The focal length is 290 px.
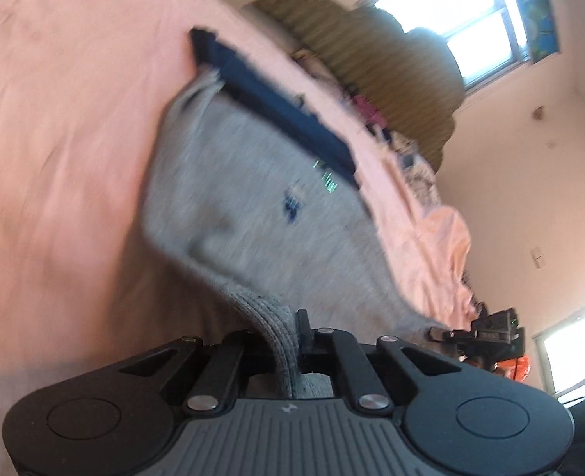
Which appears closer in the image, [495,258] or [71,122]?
[71,122]

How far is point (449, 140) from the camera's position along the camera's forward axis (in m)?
2.191

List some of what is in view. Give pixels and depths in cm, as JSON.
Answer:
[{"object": "grey garment", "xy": [262, 221], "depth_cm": 24.7}, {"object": "striped olive blanket", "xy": [371, 53], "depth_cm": 144.3}, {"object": "pink bedsheet", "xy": [59, 162], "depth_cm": 12.5}]

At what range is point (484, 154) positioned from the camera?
221.8cm

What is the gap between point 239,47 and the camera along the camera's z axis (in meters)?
0.468

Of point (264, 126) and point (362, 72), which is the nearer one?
point (264, 126)

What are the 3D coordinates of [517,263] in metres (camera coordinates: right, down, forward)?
(1.921, 0.200, 1.952)

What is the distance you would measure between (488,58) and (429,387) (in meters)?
2.516

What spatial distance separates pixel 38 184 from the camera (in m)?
0.111

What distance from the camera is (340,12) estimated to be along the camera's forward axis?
1.217m

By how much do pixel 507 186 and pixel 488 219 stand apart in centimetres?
36.5

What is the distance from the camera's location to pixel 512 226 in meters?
2.012

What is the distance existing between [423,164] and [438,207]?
1.942 feet

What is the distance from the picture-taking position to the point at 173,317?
15.1 cm

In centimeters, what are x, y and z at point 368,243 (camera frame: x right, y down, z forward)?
(11.1, 0.8, 41.7)

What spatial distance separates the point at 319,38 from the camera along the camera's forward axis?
4.403 feet

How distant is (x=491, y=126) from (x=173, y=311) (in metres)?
2.845

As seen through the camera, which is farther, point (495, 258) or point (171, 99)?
point (495, 258)
